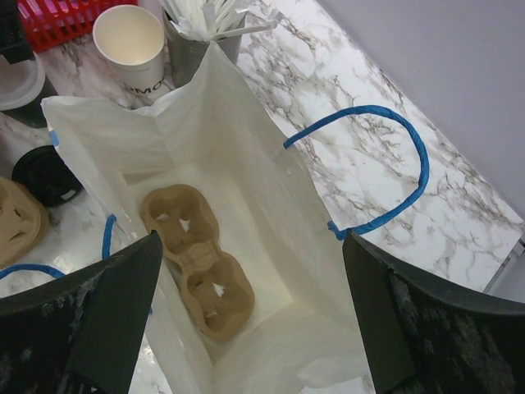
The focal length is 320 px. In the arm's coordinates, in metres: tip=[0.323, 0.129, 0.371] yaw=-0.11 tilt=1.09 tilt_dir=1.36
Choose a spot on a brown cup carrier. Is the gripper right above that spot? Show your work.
Brown cup carrier: pixel (214, 286)
Where the gripper would land: (217, 259)
Error right in the picture ≈ -0.002 m
Error up in the picture ≈ -0.038 m
Picture right, in the arm's axes = (cos(yaw), sin(yaw)) = (cos(-0.11), sin(-0.11)) = (0.994, -0.110)
Picture up, in the arm's axes = (-sin(yaw), cos(yaw)) = (0.110, 0.994)
Move = error right × picture right + error up × picture up = -0.002 × (0.994, -0.110) + (-0.038) × (0.110, 0.994) = (-0.006, -0.038) m
Target = tip + move = (0.323, 0.129) + (-0.006, -0.038) = (0.317, 0.091) m
Length of the move = √((-0.006)² + (-0.038)²) = 0.038 m
Lined up (within 0.02 m)? 0.038 ≥ 0.02, so no
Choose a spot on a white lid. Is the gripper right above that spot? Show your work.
White lid: pixel (22, 80)
Where the gripper would land: (217, 259)
Error right in the picture ≈ -0.238 m
Error up in the picture ≈ 0.206 m
Picture right, in the arm's axes = (cos(yaw), sin(yaw)) = (cos(-0.11), sin(-0.11)) = (0.994, -0.110)
Picture up, in the arm's axes = (-sin(yaw), cos(yaw)) = (0.110, 0.994)
Move = error right × picture right + error up × picture up = -0.238 × (0.994, -0.110) + 0.206 × (0.110, 0.994) = (-0.214, 0.231) m
Target = tip + move = (0.323, 0.129) + (-0.214, 0.231) = (0.109, 0.360) m
Length of the move = √((-0.214)² + 0.231²) = 0.315 m
Lined up (within 0.02 m)? 0.315 ≥ 0.02, so no
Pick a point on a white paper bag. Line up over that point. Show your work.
White paper bag: pixel (208, 137)
Where the gripper would land: (217, 259)
Error right in the picture ≈ -0.019 m
Error up in the picture ≈ 0.151 m
Picture right, in the arm's axes = (cos(yaw), sin(yaw)) = (cos(-0.11), sin(-0.11)) = (0.994, -0.110)
Picture up, in the arm's axes = (-sin(yaw), cos(yaw)) = (0.110, 0.994)
Move = error right × picture right + error up × picture up = -0.019 × (0.994, -0.110) + 0.151 × (0.110, 0.994) = (-0.002, 0.152) m
Target = tip + move = (0.323, 0.129) + (-0.002, 0.152) = (0.321, 0.281) m
Length of the move = √((-0.002)² + 0.152²) = 0.152 m
Lined up already (within 0.02 m)? 0.152 ≥ 0.02, so no
